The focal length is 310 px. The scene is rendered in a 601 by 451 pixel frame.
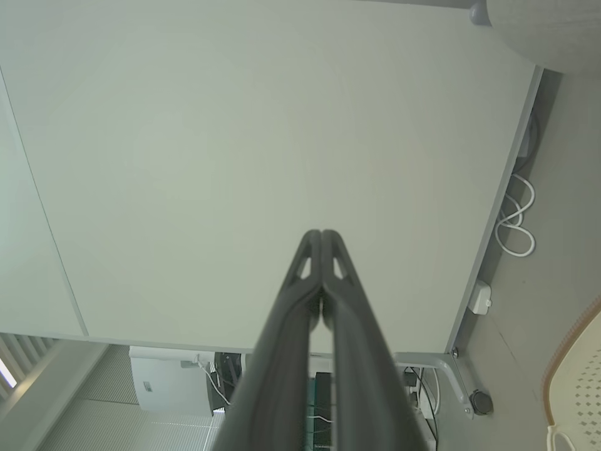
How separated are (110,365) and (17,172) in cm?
274.4

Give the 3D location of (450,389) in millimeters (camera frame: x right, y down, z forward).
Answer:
(550, 606, 1079)

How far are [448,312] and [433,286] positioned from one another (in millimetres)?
119

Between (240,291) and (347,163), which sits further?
(240,291)

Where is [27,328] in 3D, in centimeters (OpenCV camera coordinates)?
(-90.5, 34.1, 104.4)

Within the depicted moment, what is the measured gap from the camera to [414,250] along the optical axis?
0.804 metres

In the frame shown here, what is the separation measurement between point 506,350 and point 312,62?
85.9 centimetres

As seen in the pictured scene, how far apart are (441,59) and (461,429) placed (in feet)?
3.730

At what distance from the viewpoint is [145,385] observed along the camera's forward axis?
1.270m

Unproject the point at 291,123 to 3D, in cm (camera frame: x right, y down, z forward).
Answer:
(-2.0, -22.6, 67.8)

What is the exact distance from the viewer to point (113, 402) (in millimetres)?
2719

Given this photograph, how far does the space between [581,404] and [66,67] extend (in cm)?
112.5

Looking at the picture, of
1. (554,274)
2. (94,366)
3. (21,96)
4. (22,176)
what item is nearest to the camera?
(554,274)

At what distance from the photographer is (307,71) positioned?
2.059 feet

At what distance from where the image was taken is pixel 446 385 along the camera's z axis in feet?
3.651

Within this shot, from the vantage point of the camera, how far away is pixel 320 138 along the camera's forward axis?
0.688 metres

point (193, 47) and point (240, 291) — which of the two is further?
point (240, 291)

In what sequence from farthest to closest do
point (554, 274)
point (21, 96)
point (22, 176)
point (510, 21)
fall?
point (22, 176), point (21, 96), point (554, 274), point (510, 21)

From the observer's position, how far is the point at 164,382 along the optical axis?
1.241 m

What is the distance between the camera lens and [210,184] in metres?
0.760

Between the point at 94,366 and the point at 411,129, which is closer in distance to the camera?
the point at 411,129

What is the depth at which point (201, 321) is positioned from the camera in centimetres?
97.4

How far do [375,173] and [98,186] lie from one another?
0.678 meters
